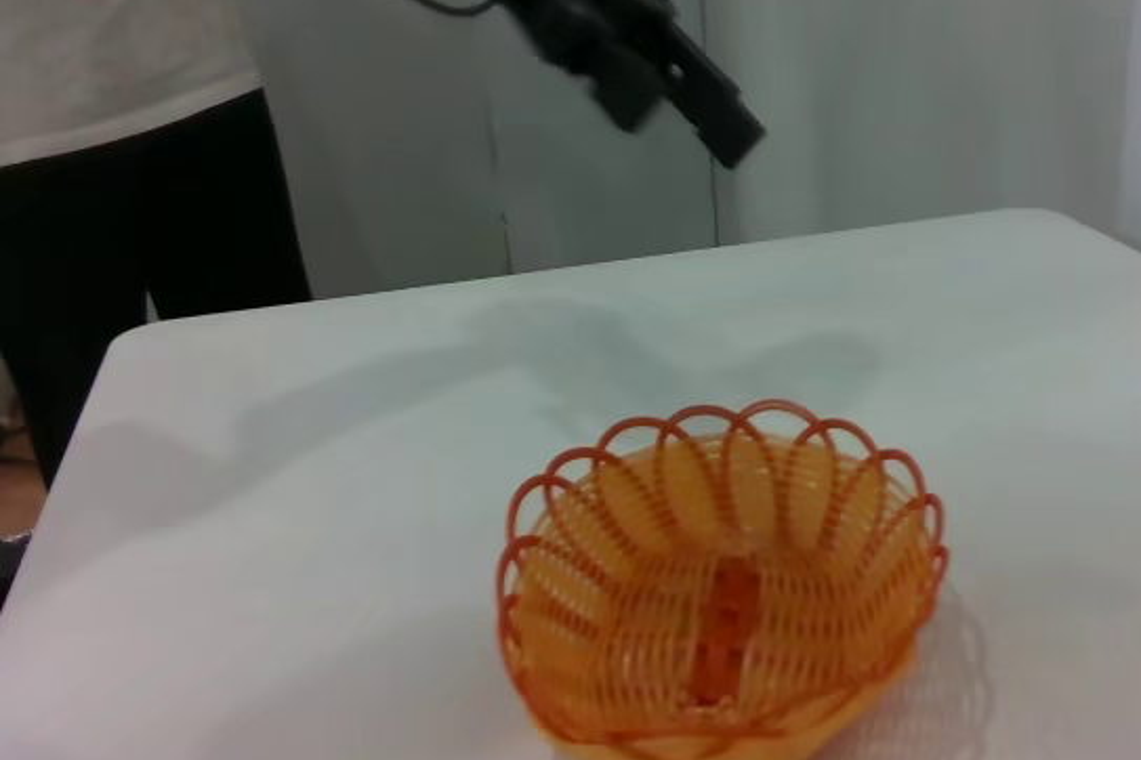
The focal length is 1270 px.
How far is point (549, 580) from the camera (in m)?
0.411
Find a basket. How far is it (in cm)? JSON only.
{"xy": [711, 599], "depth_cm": 43.2}
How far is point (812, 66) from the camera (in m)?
1.510
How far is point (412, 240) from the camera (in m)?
1.997
